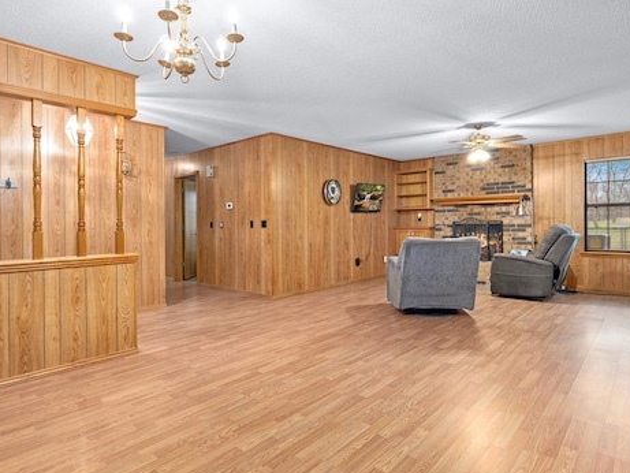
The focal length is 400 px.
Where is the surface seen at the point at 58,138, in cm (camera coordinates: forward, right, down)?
(417, -263, -100)

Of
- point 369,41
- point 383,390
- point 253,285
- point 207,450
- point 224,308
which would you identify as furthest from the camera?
point 253,285

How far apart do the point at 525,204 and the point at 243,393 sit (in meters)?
6.36

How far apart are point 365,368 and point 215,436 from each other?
130cm

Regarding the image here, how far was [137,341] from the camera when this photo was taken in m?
3.61

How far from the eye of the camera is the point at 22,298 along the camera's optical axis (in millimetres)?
2961

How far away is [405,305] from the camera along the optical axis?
473 cm

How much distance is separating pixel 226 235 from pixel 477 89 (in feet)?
15.0

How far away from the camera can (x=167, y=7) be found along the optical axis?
216 cm

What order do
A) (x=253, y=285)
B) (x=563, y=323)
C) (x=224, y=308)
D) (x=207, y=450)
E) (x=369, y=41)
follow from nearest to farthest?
1. (x=207, y=450)
2. (x=369, y=41)
3. (x=563, y=323)
4. (x=224, y=308)
5. (x=253, y=285)

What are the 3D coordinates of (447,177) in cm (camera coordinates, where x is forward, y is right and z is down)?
(816, 269, -119)

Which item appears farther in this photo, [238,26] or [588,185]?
[588,185]

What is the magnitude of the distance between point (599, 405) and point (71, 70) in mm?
4480

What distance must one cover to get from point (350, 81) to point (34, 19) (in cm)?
252

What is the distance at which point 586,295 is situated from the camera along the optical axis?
234 inches

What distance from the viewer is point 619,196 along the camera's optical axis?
632cm

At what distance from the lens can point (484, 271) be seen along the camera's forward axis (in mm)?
7479

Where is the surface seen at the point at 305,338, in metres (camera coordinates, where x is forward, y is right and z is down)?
(3.83, -0.09, 0.98)

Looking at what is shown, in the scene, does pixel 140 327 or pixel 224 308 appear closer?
pixel 140 327

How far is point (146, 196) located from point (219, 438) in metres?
4.24

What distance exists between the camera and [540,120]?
5397 millimetres

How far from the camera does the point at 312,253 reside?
6920mm

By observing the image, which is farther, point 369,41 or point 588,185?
point 588,185
